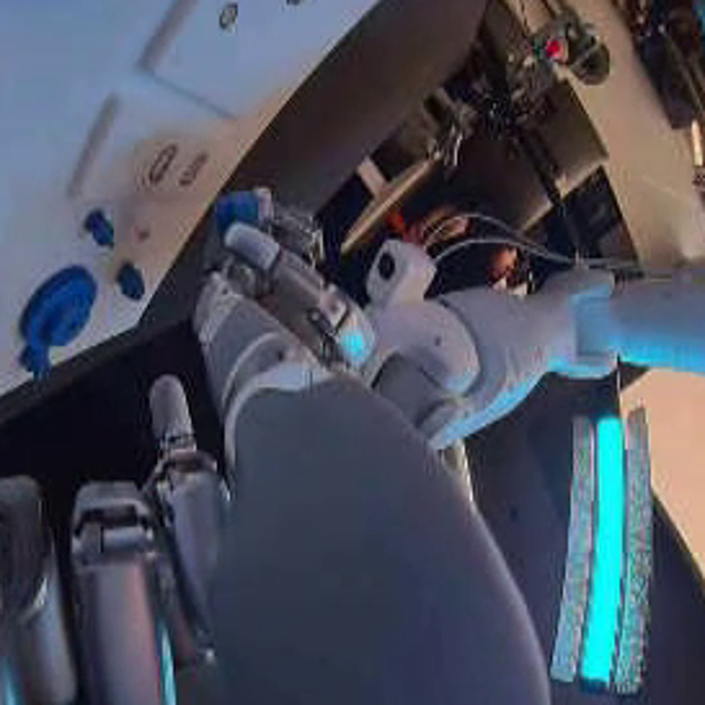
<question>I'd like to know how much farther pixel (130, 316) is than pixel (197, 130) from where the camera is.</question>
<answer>Approx. 0.128 metres.</answer>
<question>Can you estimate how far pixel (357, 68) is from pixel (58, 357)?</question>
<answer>Approx. 0.360 metres.</answer>
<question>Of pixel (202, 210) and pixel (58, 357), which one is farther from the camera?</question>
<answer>Pixel (202, 210).</answer>
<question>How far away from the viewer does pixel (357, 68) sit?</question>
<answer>Approx. 0.322 metres.</answer>
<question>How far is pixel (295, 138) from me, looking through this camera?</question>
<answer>Approx. 0.348 metres.</answer>
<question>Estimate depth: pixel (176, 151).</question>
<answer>Approx. 0.194 metres.</answer>
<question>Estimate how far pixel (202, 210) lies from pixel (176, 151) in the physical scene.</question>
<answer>Approx. 0.113 metres.</answer>
